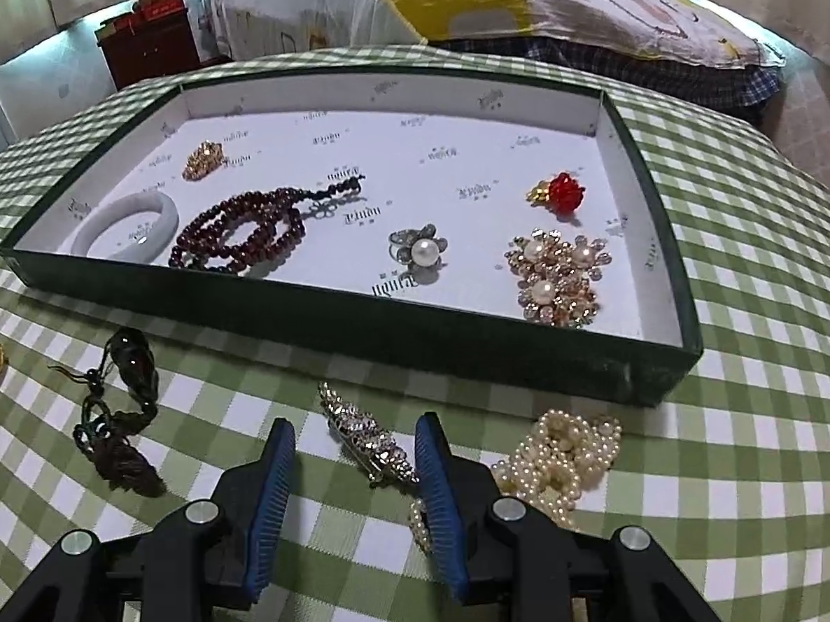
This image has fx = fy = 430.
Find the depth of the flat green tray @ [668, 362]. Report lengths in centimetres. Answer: Maybe 10.1 centimetres.
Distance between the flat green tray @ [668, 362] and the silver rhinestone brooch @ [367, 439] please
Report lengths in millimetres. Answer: Around 95 millimetres, point to point.
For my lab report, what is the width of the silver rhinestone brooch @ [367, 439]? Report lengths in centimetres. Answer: My estimate is 1.4 centimetres.
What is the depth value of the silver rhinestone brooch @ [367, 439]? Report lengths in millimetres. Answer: The camera is 126 millimetres from the silver rhinestone brooch @ [367, 439].
